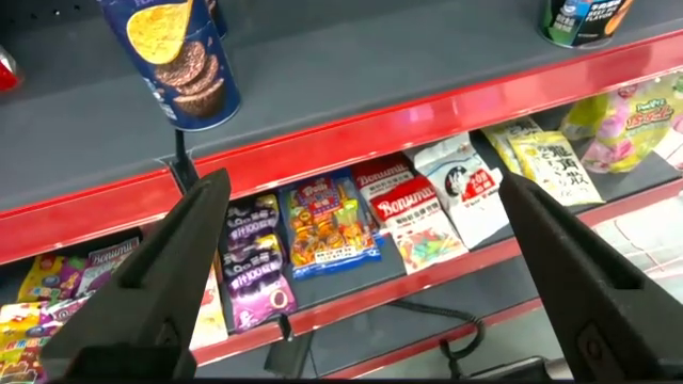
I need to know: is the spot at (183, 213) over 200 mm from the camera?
Nope

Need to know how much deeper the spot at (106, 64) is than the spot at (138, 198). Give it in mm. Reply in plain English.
Relative to the spot at (138, 198), the spot at (106, 64) is further back by 79 mm.

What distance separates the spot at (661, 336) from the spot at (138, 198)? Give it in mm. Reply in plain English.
The spot at (661, 336) and the spot at (138, 198) are 306 mm apart.

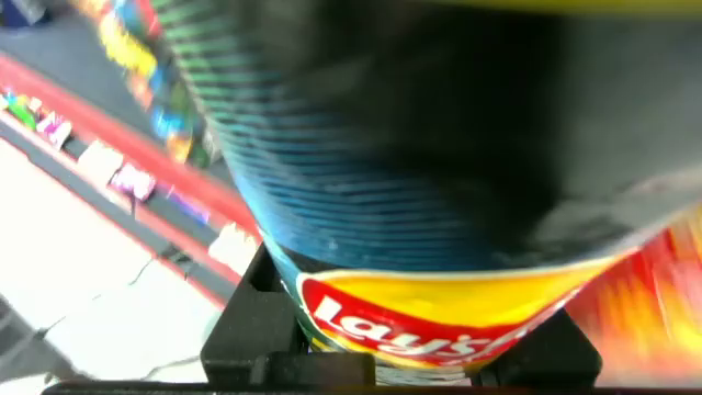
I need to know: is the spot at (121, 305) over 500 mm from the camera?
Yep

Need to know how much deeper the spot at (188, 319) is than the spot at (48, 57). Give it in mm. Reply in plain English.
Relative to the spot at (48, 57), the spot at (188, 319) is further back by 678 mm.

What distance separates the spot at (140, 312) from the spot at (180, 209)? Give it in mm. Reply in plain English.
The spot at (140, 312) and the spot at (180, 209) are 561 mm apart.

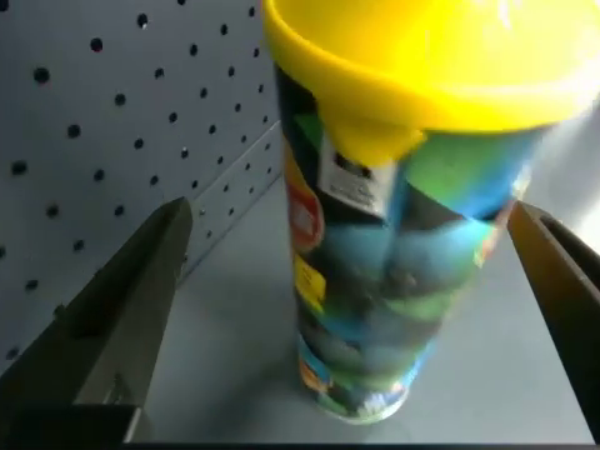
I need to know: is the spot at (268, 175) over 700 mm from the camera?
Nope

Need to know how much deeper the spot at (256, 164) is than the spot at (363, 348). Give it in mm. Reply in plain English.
Relative to the spot at (363, 348), the spot at (256, 164) is further back by 163 mm.

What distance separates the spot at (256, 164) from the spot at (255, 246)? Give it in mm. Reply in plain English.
The spot at (256, 164) and the spot at (255, 246) are 62 mm apart.

